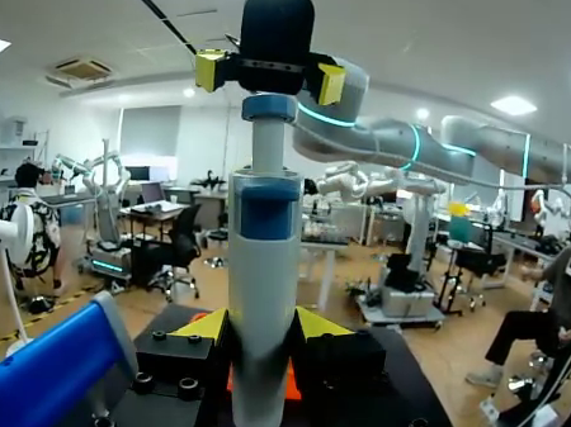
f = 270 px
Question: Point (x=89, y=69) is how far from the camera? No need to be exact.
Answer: 264cm from the camera.

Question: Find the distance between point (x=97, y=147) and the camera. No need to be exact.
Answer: Around 470cm.

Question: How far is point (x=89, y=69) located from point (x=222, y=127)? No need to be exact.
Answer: That's roughly 283cm.

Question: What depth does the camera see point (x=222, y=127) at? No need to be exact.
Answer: It's 501cm away.

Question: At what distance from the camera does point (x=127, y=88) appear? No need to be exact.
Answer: Estimated at 348cm.

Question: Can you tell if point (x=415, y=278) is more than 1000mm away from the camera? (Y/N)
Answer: Y

